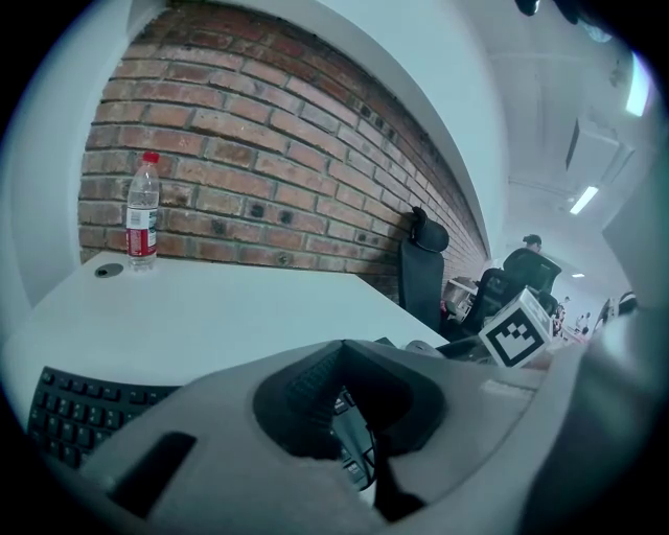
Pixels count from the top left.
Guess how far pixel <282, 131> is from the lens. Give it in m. The distance from the camera to pixel <282, 131> is 0.308 meters.
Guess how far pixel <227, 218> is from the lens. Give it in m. The distance from the camera to pixel <227, 218> is 0.326 meters.
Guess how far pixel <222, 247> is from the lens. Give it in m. The distance from the camera to pixel <222, 247> is 0.343 meters.
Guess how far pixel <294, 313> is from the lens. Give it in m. The distance from the camera to pixel <294, 313> is 0.280 meters.
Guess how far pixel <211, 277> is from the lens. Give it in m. The distance from the camera to pixel <211, 277> is 0.284 meters.
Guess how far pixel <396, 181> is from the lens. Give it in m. The distance from the camera to pixel <396, 181> is 0.566 meters.
